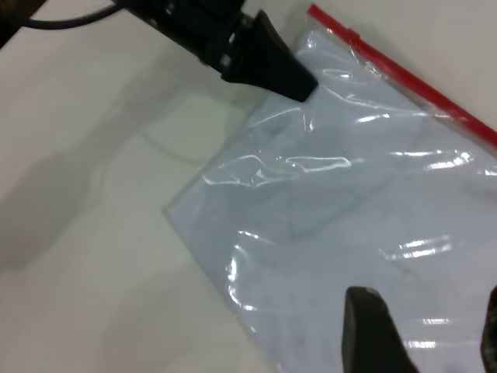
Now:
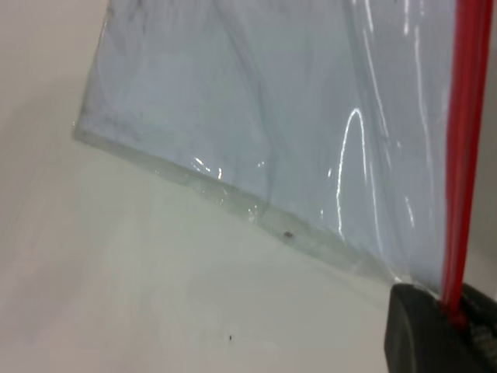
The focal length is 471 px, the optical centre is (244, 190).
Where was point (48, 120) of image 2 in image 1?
[162, 311]
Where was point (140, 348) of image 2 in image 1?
out of view
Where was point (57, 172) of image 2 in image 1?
[183, 347]
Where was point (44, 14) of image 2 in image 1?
[133, 234]
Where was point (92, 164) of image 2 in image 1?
[212, 337]
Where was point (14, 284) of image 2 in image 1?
out of view
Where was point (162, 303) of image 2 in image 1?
out of view
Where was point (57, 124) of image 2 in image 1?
[171, 312]
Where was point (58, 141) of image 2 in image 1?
[176, 325]
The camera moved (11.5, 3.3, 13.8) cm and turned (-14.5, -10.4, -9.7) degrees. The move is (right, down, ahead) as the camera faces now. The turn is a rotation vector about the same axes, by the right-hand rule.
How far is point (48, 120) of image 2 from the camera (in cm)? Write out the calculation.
Match in image 1: (162, 311)
Lens distortion: small
Corrected for the turn = (162, 311) rotated by (14.5, 10.4, 9.7) degrees = (241, 181)
Shift in x = 241 - 48 = 193 px
Pixels from centre = 241 - 244 = -3 px
Depth = (focal length * move right - pixels from centre * move ahead) / shift = (471 * 11.5 - (-3) * 13.8) / 193 = (5416.5 - (-41.4)) / 193 = 5457.9 / 193 = 28.3 cm
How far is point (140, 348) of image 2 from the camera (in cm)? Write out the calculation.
Match in image 1: out of view, so can't triangulate
Depth by eye ~ 20.4 cm
